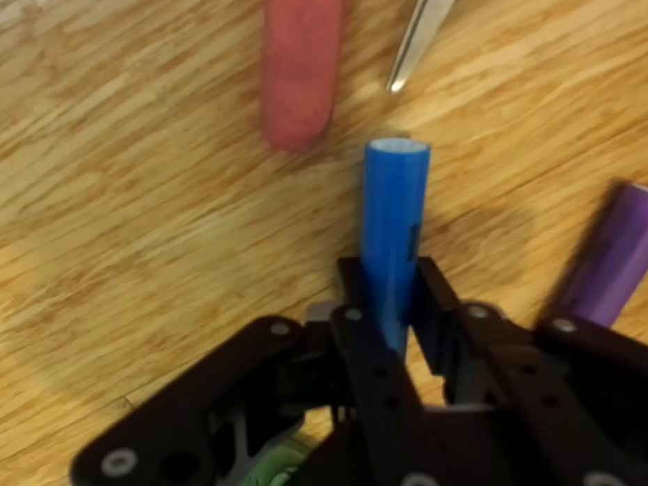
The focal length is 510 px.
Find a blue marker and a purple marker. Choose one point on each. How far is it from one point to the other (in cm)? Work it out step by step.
Blue marker: pixel (394, 199), depth: about 14.3 cm
Purple marker: pixel (624, 256), depth: about 16.2 cm
Difference across the image: about 7.8 cm
Depth difference = 16.2 - 14.3 = 1.9 cm
Distance = sqrt(difference across the image^2 + depth difference^2) = sqrt(7.8^2 + 1.9^2) = 8.0 cm
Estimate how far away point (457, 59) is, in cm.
15.2
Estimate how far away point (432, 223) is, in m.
0.171
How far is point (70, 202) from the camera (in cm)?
16.3
